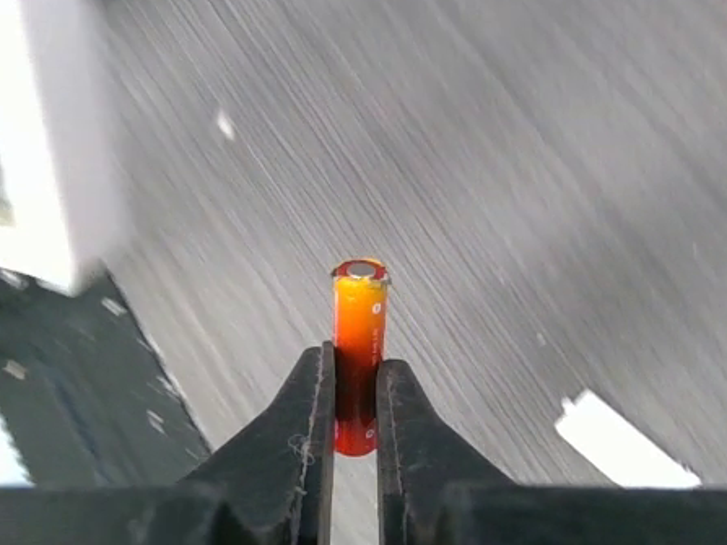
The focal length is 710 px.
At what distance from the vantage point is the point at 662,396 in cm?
31.1

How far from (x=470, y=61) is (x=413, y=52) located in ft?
0.095

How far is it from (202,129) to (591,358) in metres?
0.232

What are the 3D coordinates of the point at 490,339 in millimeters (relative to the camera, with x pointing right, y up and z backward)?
(60, -32, -333)

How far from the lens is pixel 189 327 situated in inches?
14.80

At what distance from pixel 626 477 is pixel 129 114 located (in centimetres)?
31.8

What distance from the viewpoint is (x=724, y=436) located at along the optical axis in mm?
302

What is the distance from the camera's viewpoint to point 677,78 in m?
0.318

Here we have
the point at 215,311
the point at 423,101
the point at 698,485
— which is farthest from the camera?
the point at 215,311

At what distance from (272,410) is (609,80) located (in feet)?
0.912

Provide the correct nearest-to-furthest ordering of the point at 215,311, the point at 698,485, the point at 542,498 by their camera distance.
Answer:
the point at 542,498 → the point at 698,485 → the point at 215,311

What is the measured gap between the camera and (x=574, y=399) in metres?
0.320

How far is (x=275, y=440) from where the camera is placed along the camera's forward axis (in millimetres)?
95

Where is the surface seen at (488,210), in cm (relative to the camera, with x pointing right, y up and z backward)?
(6.0, 2.9, -33.7)

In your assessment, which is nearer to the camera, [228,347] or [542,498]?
[542,498]

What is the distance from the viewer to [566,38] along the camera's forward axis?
1.091ft

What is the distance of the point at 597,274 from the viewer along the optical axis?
322mm

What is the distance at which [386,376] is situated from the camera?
4.96 inches

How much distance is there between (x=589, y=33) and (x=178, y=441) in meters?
0.290

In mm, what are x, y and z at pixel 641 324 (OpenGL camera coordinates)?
(126, -24, -315)

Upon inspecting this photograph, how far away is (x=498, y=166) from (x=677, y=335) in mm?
112

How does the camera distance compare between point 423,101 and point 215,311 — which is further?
point 215,311

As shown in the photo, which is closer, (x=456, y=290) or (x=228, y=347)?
(x=456, y=290)
